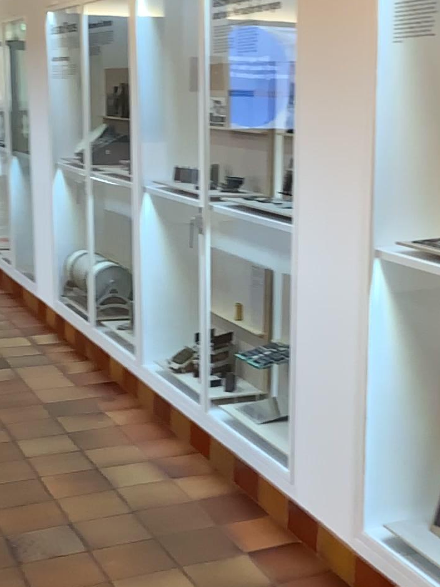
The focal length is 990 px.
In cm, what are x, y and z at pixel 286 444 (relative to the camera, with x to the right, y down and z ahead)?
(26, 59, 390)

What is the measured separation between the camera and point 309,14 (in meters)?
3.25

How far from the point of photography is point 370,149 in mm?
3135

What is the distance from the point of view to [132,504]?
3.97m

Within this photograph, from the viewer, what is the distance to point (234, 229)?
4184mm

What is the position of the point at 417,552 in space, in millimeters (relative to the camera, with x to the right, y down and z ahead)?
(628, 823, 3158)

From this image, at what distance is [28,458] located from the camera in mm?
4442

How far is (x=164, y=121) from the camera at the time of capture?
15.8ft

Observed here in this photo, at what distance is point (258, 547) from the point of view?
142 inches

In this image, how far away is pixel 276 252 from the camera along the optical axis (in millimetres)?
4015

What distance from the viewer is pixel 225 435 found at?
431 cm
